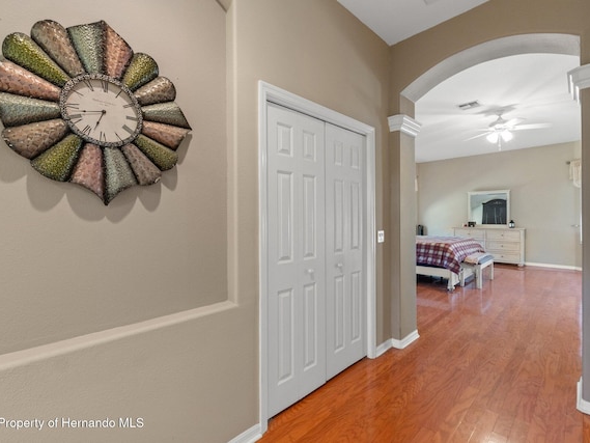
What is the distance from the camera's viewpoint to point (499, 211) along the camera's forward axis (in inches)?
295

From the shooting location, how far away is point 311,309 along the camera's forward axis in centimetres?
215

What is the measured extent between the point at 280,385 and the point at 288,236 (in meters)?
0.99

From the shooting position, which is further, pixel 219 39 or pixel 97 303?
pixel 219 39

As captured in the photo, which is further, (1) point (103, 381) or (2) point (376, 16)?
(2) point (376, 16)

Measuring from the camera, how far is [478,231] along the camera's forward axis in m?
7.56

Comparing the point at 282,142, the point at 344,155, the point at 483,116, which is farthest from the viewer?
the point at 483,116

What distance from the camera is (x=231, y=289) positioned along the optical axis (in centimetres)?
166

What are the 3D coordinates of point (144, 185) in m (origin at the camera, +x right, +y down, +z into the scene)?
(-0.70, -0.17, 1.34)

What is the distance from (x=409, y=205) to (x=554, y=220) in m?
6.08

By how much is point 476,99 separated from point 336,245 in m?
3.48

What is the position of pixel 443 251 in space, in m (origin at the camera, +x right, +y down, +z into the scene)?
(2.50, 0.51, 5.02)

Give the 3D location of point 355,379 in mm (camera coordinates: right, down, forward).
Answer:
(482, 1272, 2375)

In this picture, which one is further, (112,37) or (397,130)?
(397,130)

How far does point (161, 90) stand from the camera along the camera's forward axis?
4.54 ft

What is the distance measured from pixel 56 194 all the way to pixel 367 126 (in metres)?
2.29

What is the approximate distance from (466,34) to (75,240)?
3167mm

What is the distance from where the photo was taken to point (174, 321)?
140 cm

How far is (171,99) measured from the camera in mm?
1418

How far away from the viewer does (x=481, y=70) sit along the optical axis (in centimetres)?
341

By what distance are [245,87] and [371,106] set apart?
1448 millimetres

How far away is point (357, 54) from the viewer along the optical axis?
100 inches

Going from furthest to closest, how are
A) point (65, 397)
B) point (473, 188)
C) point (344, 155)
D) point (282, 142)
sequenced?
point (473, 188)
point (344, 155)
point (282, 142)
point (65, 397)
